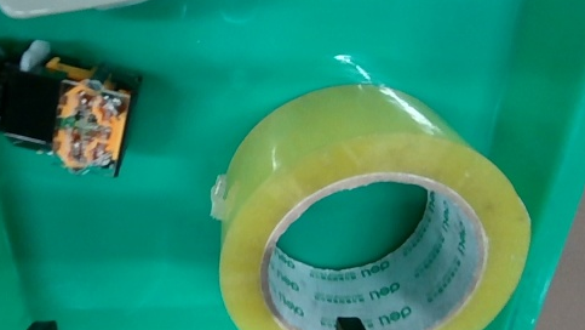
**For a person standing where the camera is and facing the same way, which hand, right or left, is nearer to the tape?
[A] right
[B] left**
A

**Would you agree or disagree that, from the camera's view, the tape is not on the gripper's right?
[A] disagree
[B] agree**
A

